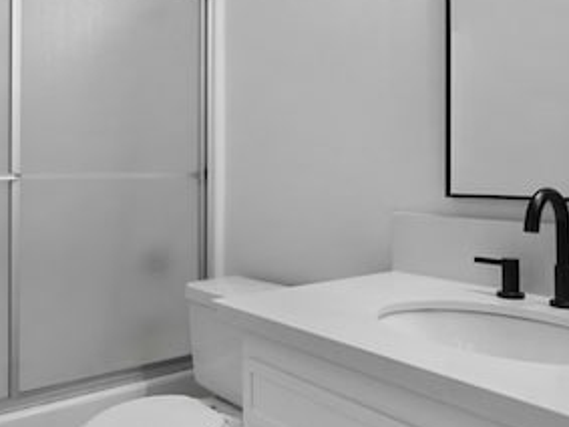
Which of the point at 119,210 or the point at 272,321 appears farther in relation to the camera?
the point at 119,210

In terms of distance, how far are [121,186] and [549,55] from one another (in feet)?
4.48

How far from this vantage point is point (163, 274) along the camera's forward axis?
2196 mm

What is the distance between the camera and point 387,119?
1679 millimetres

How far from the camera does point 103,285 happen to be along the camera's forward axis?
80.2 inches

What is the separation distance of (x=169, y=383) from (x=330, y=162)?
102cm

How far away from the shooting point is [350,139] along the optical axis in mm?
1775

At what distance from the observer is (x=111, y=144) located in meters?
2.03

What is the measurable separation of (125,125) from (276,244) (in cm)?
67

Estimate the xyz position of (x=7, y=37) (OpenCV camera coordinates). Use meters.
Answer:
(-0.87, -0.55, 1.77)

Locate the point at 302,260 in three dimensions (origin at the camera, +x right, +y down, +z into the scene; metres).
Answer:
(0.05, 0.15, 1.97)

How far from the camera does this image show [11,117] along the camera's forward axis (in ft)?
5.87

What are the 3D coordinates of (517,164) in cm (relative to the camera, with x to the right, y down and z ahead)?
(51, -11, 141)

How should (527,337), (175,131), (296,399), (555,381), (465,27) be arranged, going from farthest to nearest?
(175,131) > (465,27) > (527,337) > (296,399) > (555,381)

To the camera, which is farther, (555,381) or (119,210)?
(119,210)

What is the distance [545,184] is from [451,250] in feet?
0.84

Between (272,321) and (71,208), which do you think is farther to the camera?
(71,208)

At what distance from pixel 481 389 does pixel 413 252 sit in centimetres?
81

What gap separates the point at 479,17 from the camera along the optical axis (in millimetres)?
1447

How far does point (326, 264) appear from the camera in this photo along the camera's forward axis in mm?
1885

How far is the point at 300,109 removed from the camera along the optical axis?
1.94m

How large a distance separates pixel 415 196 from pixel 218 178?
89 cm

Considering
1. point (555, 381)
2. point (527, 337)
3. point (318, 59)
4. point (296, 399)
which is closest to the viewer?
point (555, 381)
